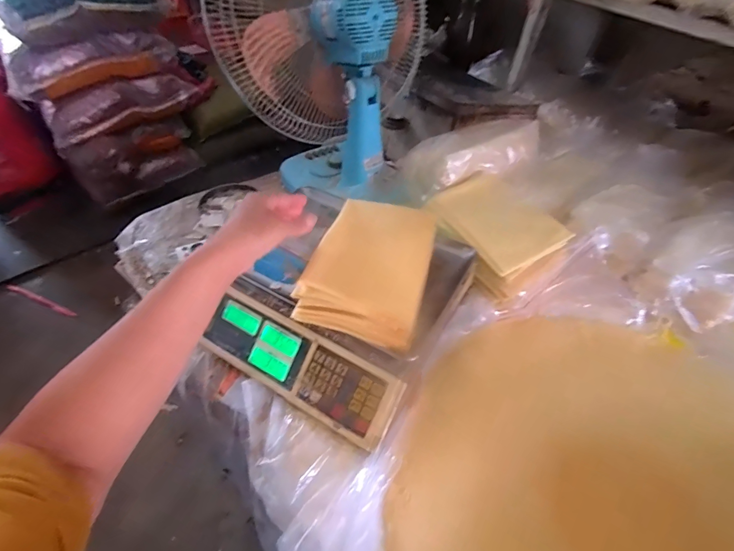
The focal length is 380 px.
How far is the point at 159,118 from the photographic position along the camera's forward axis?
1358 mm

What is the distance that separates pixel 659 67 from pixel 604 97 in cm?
13.7

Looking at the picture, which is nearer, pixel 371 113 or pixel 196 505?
pixel 371 113

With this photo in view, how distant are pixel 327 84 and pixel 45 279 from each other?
1195 millimetres

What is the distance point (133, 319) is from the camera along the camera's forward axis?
1.019 feet

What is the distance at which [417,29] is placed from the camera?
0.777 m

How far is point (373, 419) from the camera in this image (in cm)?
46.7

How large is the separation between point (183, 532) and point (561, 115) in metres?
1.269

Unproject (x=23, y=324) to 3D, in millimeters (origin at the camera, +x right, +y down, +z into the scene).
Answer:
(-1063, 151, 1175)

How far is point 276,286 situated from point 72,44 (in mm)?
1156

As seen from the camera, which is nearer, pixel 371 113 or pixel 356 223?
pixel 356 223

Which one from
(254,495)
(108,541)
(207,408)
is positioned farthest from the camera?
(108,541)

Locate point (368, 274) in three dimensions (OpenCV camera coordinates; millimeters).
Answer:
(2, -1, 467)

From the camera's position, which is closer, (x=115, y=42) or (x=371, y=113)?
(x=371, y=113)

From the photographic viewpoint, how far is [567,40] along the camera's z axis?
112.4 centimetres

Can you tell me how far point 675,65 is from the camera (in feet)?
3.256

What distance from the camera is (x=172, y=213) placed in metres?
0.800

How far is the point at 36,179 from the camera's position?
4.700ft

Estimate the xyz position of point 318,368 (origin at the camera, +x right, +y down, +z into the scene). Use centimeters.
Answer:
(-6.4, 12.2, 50.0)

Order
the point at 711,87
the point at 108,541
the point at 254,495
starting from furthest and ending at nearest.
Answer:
1. the point at 711,87
2. the point at 108,541
3. the point at 254,495

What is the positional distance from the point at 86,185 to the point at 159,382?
4.479 feet

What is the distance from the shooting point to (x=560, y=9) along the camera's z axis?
1102 mm

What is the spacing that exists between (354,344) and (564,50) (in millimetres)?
1166
